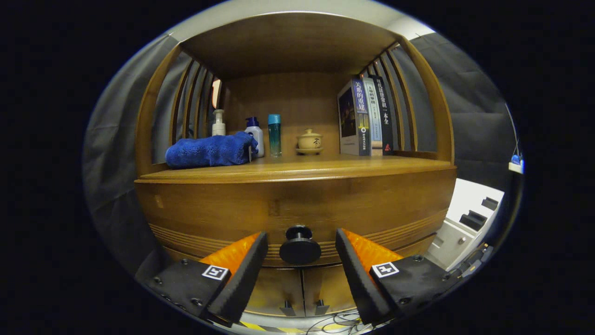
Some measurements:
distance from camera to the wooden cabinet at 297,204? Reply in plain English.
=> The camera sees the wooden cabinet at 297,204 at a depth of 6.4 inches.
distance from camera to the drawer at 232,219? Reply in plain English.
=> The camera sees the drawer at 232,219 at a depth of 6.4 inches.
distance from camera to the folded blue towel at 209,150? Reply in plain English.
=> The camera sees the folded blue towel at 209,150 at a depth of 8.9 inches.
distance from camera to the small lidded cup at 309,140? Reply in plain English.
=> The camera sees the small lidded cup at 309,140 at a depth of 17.0 inches.
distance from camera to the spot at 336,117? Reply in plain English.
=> The camera sees the spot at 336,117 at a depth of 19.8 inches.
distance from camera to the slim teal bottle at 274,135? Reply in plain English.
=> The camera sees the slim teal bottle at 274,135 at a depth of 17.3 inches.
